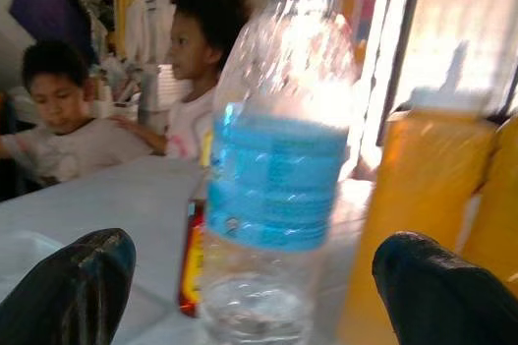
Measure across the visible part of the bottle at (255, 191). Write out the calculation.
Real span ≈ 5.9 cm
Edge pixels: (209, 186), (332, 200)
Span in the image = sqrt((332 - 209)^2 + (200 - 186)^2) = 124 px
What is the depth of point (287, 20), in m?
0.174
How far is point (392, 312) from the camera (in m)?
0.091
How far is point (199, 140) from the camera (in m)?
0.957
